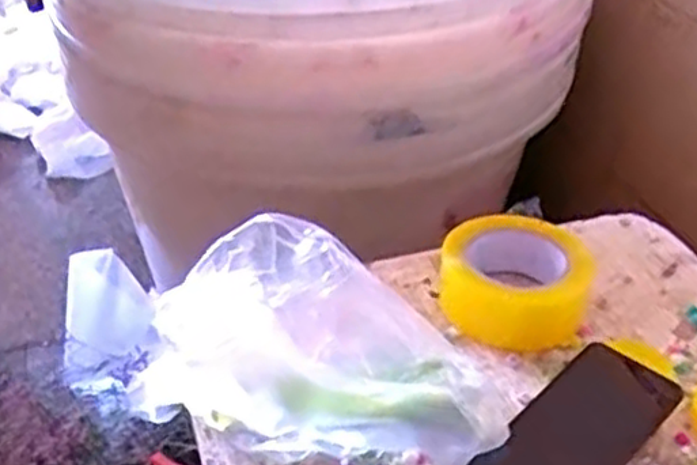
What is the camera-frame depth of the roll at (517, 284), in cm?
73.3
